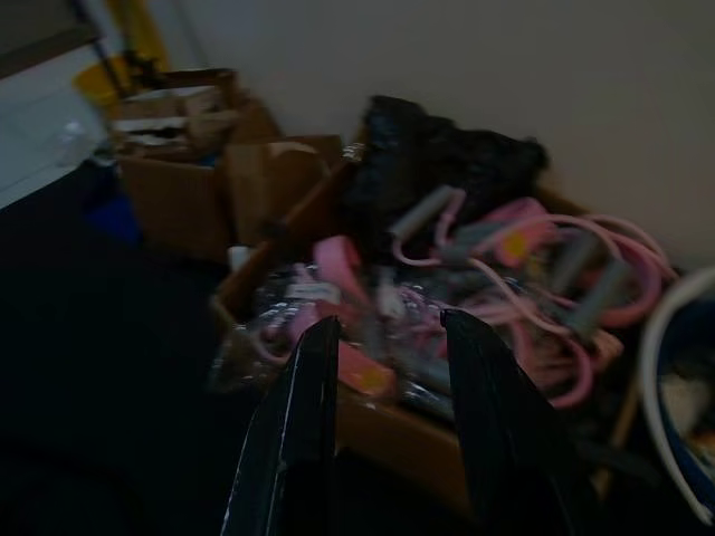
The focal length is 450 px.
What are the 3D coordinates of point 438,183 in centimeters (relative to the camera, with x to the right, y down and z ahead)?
(11.3, -11.1, 64.4)

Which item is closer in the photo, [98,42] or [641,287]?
[641,287]

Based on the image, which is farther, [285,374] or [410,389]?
[410,389]

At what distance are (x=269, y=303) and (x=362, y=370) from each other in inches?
5.60

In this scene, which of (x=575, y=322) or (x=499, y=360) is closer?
(x=499, y=360)

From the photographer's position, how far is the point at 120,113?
92.9 centimetres

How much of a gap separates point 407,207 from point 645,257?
11.67 inches

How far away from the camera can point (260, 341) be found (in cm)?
53.3

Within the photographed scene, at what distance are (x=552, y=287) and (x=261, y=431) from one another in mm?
510

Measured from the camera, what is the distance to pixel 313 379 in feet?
0.267

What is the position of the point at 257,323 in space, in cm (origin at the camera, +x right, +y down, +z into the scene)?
(-12.1, 7.3, 54.4)

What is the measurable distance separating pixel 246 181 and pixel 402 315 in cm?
47.5

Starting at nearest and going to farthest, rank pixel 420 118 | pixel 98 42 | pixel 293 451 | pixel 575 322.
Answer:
pixel 293 451 < pixel 575 322 < pixel 420 118 < pixel 98 42

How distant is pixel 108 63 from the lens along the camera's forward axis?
1096mm

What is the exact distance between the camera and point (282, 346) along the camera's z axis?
0.528m

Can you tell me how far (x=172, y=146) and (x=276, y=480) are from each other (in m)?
0.960

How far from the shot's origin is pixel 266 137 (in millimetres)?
997

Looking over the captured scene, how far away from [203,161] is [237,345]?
0.527 metres

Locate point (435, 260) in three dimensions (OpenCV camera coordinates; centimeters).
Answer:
(9.6, -0.2, 57.2)

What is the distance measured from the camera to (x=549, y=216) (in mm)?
535

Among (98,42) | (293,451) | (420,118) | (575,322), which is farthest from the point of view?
(98,42)

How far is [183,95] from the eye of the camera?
899 mm

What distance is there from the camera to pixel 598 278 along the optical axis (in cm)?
51.6
